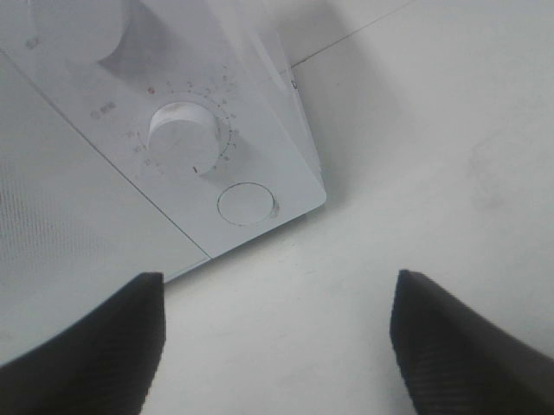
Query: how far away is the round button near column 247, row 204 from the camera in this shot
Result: ~27.0cm
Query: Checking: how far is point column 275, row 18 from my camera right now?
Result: ~60.9cm
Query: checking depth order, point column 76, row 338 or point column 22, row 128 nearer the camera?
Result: point column 76, row 338
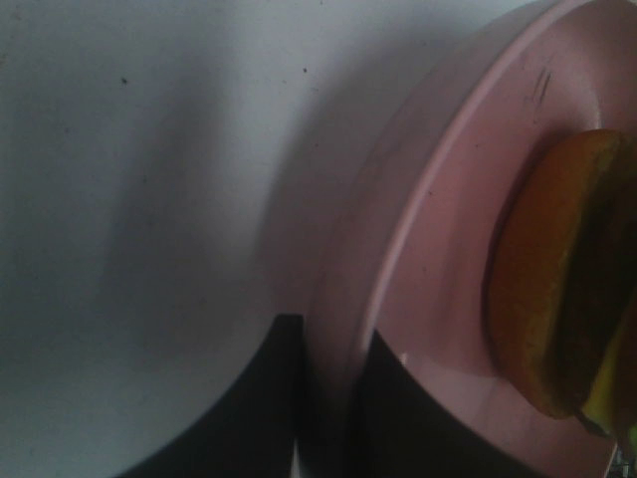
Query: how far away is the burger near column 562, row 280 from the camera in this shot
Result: ~13.4cm
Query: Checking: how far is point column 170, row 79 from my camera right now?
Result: ~13.0cm
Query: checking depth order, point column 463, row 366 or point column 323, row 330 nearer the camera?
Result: point column 323, row 330
